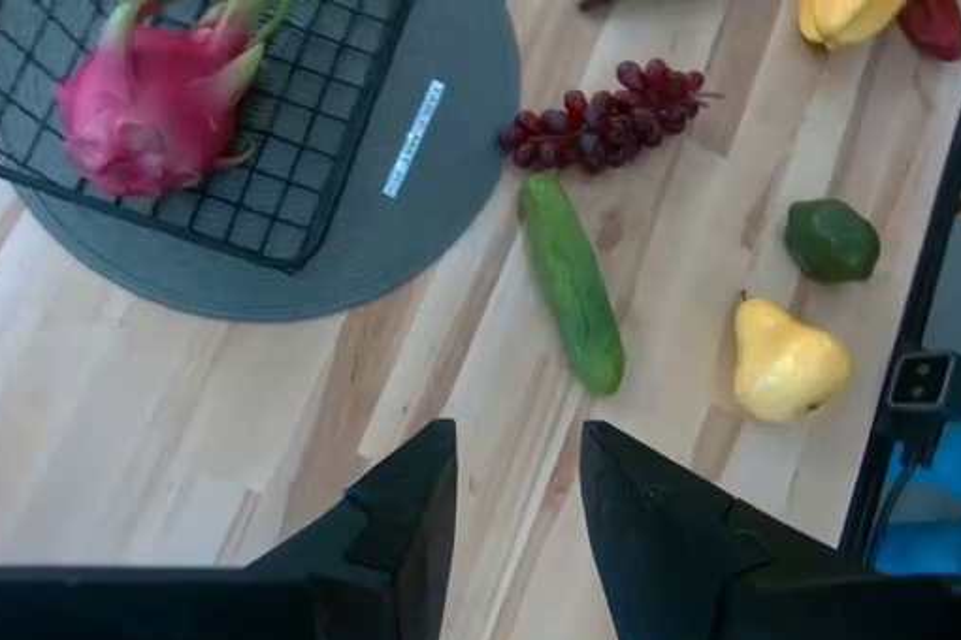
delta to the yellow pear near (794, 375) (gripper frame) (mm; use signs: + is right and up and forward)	[198, -99, 270]
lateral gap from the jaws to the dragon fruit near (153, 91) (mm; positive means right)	-188
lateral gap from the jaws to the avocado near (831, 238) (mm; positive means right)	247
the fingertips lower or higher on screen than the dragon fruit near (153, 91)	lower
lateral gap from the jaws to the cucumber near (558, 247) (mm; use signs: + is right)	47
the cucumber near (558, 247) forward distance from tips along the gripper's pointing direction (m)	0.32
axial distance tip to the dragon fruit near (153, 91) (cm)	27
